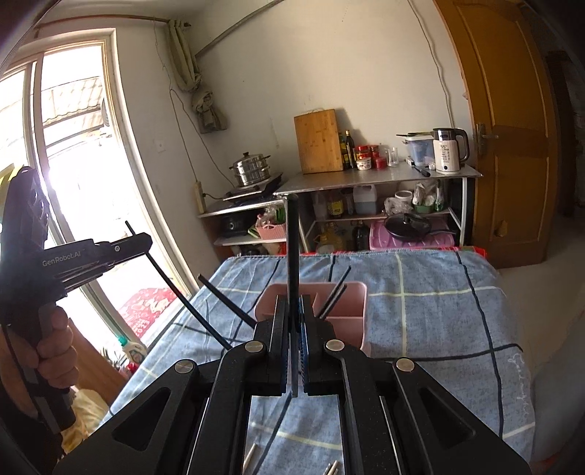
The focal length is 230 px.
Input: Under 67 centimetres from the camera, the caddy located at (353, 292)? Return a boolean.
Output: true
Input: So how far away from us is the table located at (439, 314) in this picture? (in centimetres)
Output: ~33.6 centimetres
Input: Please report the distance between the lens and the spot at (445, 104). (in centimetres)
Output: ~101.1 centimetres
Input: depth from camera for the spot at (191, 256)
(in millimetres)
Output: ~1529 millimetres
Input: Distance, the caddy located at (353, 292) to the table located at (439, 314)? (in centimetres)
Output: ~20.3 centimetres
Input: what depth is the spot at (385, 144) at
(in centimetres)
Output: ~133.1 centimetres
